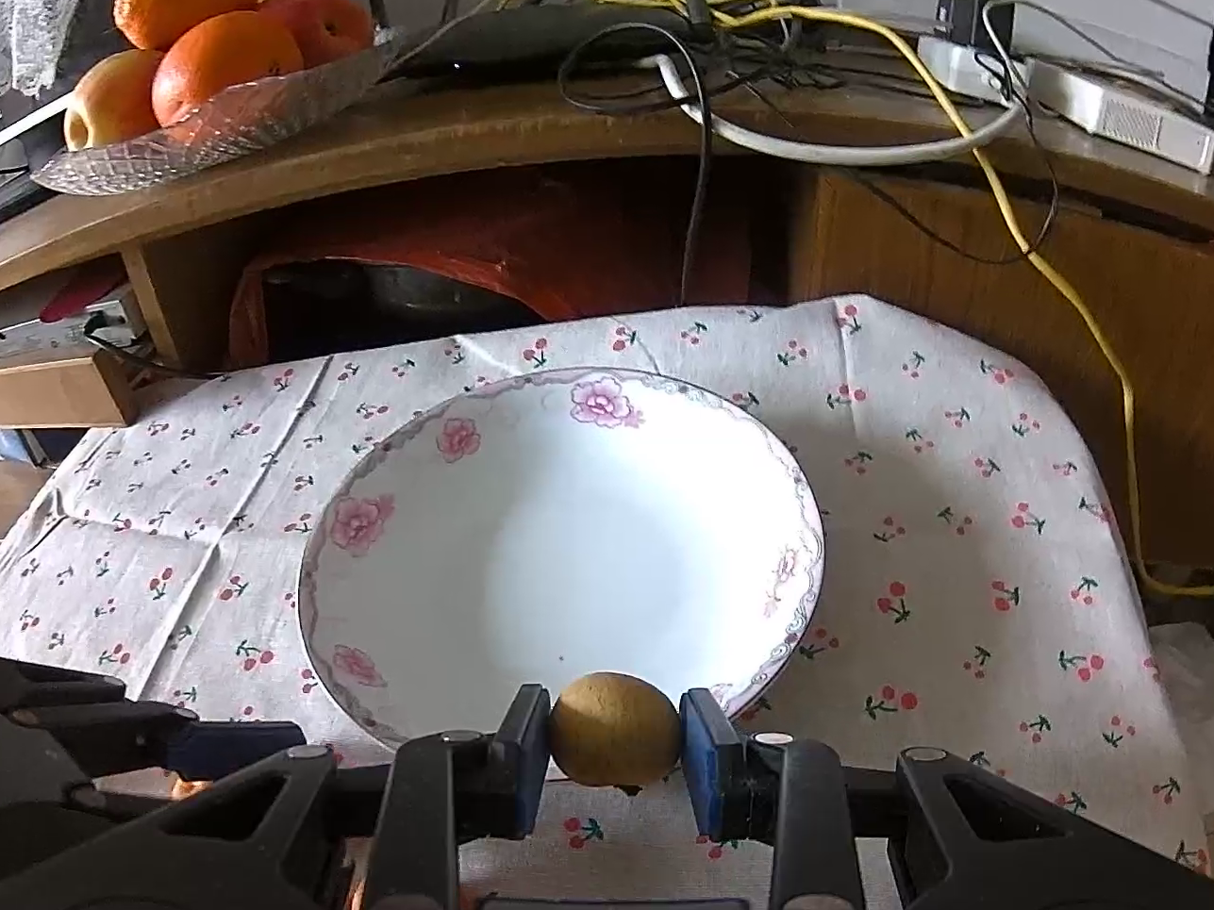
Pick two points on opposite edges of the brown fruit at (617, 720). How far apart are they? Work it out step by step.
True size ≈ 2.3 cm
Opposite edges: (609, 787), (623, 674)
Size in the image = sqrt((623 - 609)^2 + (787 - 674)^2) = 114 px
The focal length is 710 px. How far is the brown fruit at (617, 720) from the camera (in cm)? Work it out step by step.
Distance = focal length * true size / size in the image = 710 * 2.3 / 114 = 14.3 cm
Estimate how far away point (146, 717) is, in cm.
16.6
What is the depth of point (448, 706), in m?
0.224
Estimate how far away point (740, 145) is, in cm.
28.3
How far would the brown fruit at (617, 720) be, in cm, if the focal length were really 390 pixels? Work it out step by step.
Distance = focal length * true size / size in the image = 390 * 2.3 / 114 = 7.9 cm
